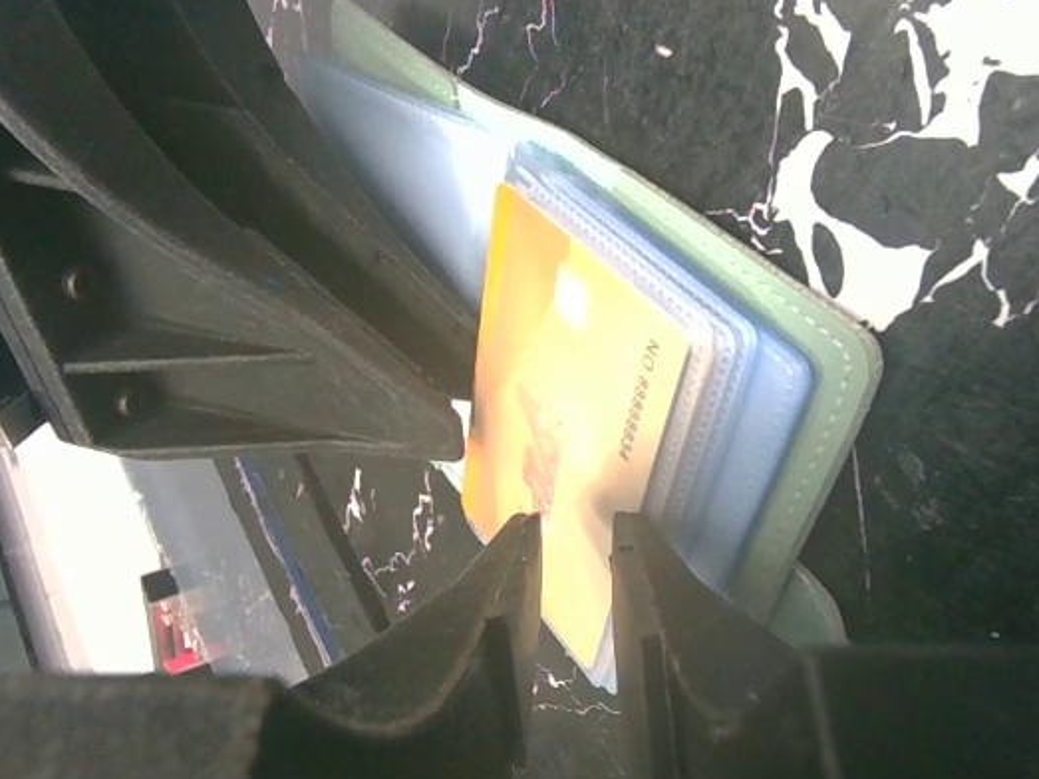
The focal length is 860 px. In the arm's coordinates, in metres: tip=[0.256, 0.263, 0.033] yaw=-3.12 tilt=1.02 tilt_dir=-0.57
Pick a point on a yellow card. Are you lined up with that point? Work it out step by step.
Yellow card: at (559, 370)
Going straight down, the gripper lands at: (668, 494)
Gap right in the image ~ -0.013 m
Gap up in the image ~ 0.024 m
Image right, in the arm's axes = (cos(yaw), sin(yaw)) = (cos(-3.12), sin(-3.12)) = (-1.000, -0.022)
Image up, in the arm's axes = (-sin(yaw), cos(yaw)) = (0.022, -1.000)
Move = gap right * image right + gap up * image up = -0.013 * (-1.000, -0.022) + 0.024 * (0.022, -1.000) = (0.014, -0.024) m
New position = tip + move = (0.256, 0.263) + (0.014, -0.024) = (0.270, 0.239) m
Distance to move = sqrt(0.014**2 + (-0.024)**2) = 0.028 m
Lined up (within 0.02 m)? 0.028 >= 0.02, so no
